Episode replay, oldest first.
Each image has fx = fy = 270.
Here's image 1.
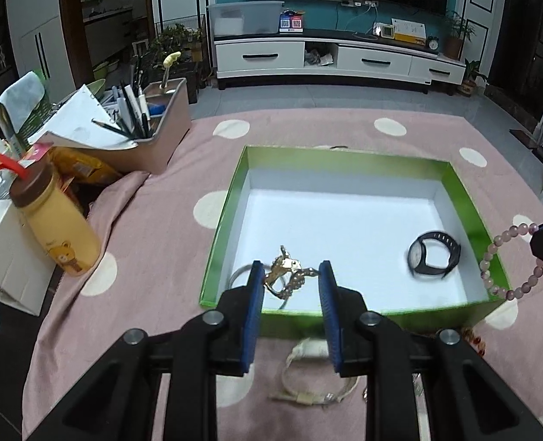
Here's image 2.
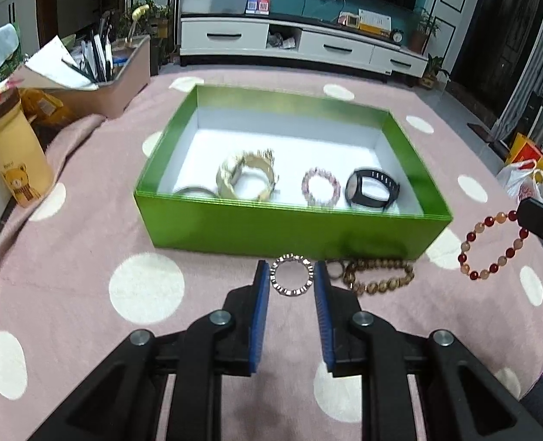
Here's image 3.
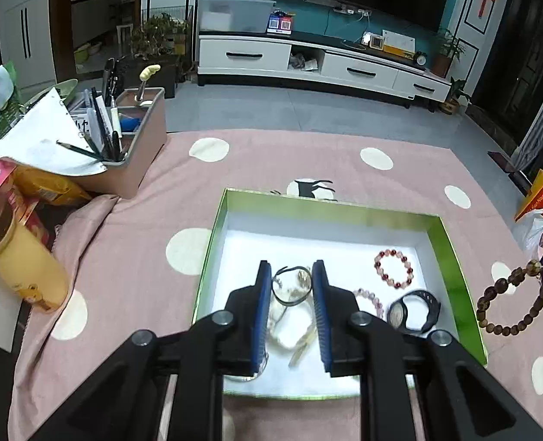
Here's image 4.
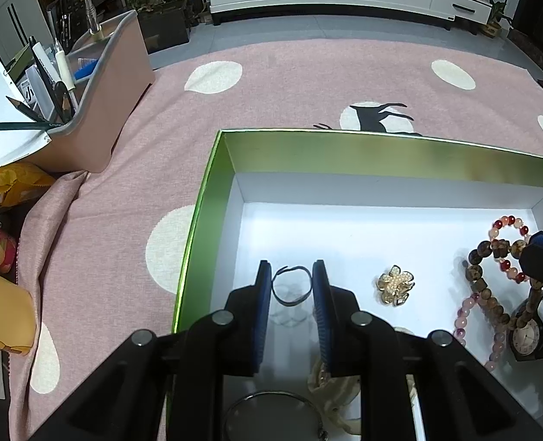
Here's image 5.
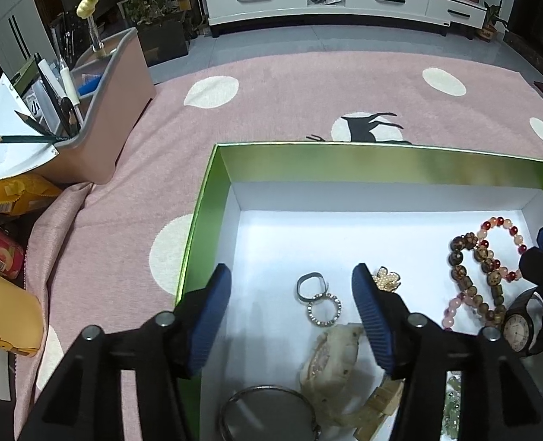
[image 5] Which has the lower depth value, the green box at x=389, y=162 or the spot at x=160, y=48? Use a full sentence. Comparing the green box at x=389, y=162 and the spot at x=160, y=48, the smaller distance from the camera belongs to the green box at x=389, y=162.
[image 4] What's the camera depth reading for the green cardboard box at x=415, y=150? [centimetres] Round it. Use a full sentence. Seen from the camera, the green cardboard box at x=415, y=150 lies at a depth of 12 cm.
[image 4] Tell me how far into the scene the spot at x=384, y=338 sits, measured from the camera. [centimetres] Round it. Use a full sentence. The spot at x=384, y=338 has a depth from the camera of 7 cm.
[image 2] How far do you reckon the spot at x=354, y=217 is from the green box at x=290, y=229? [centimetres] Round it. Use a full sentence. Measured in 3D, the distance from the spot at x=354, y=217 to the green box at x=290, y=229 is 5 cm.
